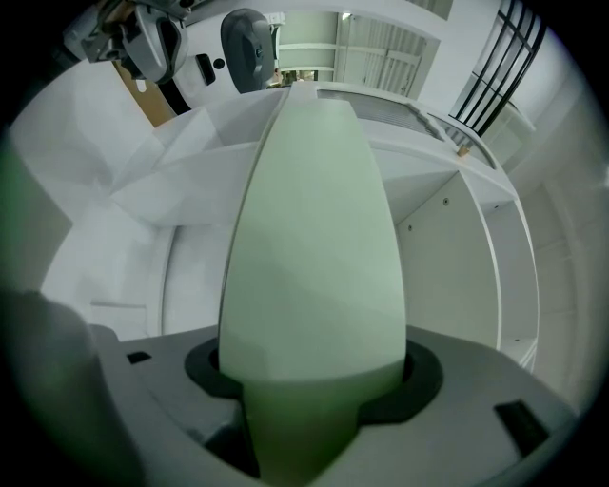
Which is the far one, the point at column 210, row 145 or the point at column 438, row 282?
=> The point at column 210, row 145.
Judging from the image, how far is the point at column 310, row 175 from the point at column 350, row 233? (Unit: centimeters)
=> 4.6 centimetres.
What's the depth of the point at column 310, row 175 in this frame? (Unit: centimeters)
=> 8.8 centimetres.
